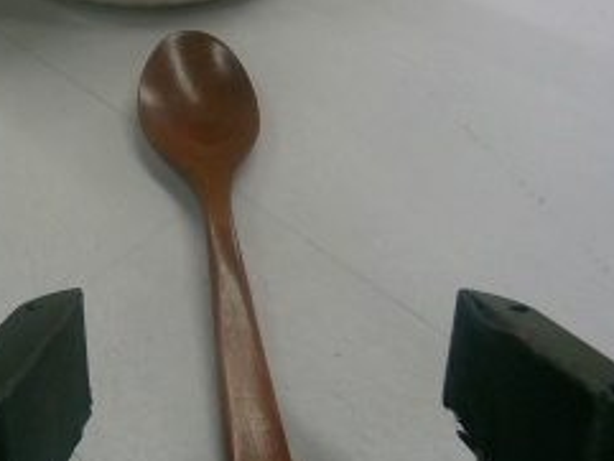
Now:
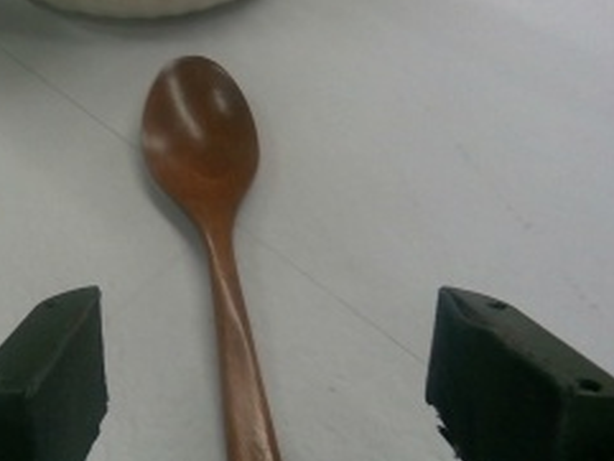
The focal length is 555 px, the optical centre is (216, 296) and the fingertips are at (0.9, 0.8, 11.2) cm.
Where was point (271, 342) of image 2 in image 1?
[271, 306]
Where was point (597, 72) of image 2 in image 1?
[600, 66]
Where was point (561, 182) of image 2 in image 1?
[573, 162]
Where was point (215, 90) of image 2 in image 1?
[215, 60]
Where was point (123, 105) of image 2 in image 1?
[120, 82]
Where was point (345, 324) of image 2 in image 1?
[351, 290]
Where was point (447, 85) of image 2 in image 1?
[450, 73]
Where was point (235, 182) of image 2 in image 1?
[234, 148]
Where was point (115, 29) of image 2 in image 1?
[115, 17]
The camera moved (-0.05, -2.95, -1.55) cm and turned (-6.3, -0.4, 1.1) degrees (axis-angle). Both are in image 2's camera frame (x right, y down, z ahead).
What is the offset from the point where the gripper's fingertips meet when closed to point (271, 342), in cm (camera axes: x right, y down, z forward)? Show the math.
Same point in image 1: (271, 306)
Lens distortion: small
With the camera's turn undone = (271, 306) rotated by (6.3, 0.4, -1.1) degrees = (275, 244)
Shift in y = 244 - 342 = -98 px
Pixels from centre = 244 - 296 = -52 px
Depth = (focal length * move down - pixels from centre * move ahead) / shift = (555 * (-2.95) - (-52) * (-1.55)) / (-98) = (-1637.25 - 80.6) / (-98) = -1717.85 / (-98) = 17.5 cm
Right of the camera = (x - centre x) * depth / focal length = (271 - 216) * 17.5 / 555 = 1.7 cm
Down from the camera = (y - centre y) * depth / focal length = (342 - 296) * 17.5 / 555 = 1.5 cm
Offset = (right, down, depth) - fingertips = (1.7, 1.5, 17.5) - (0.9, 0.8, 11.2) = (0.8, 0.7, 6.3) cm
Would closing now pinch that exact spot? no
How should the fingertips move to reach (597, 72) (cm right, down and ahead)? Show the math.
Same point in image 1: (600, 66)
Lens distortion: small
With the camera's turn undone = (600, 66) rotated by (6.3, 0.4, -1.1) degrees = (622, -19)
Shift in y = -19 - 72 = -91 px
Pixels from centre = -19 - 296 = -315 px
Depth = (focal length * move down - pixels from centre * move ahead) / shift = (555 * (-2.95) - (-315) * (-1.55)) / (-91) = (-1637.25 - 488.25) / (-91) = -2125.5 / (-91) = 23.4 cm
Right of the camera ≈ 16.2 cm
Down from the camera ≈ -9.6 cm
Offset = (right, down, depth) - fingertips = (16.2, -9.6, 23.4) - (0.9, 0.8, 11.2) = (15.3, -10.4, 12.2) cm
Would closing now pinch that exact spot? no
